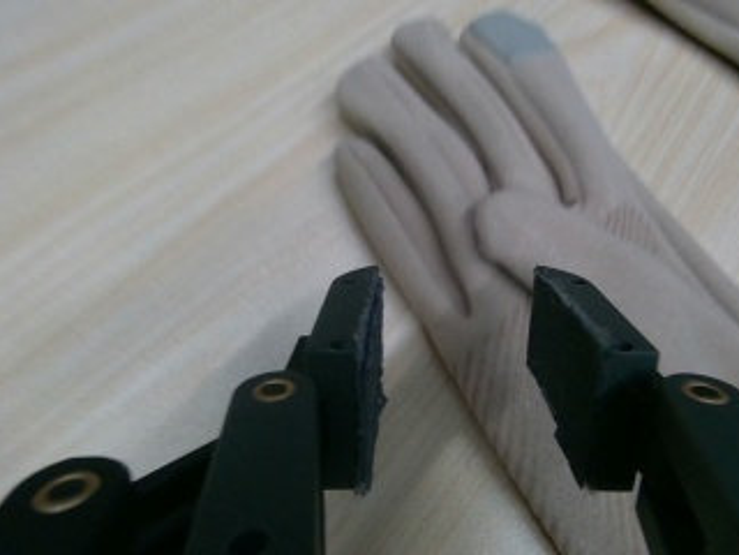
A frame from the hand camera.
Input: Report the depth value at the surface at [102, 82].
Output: 16.2 cm.
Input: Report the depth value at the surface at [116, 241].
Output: 14.1 cm.
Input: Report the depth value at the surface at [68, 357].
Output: 12.8 cm.
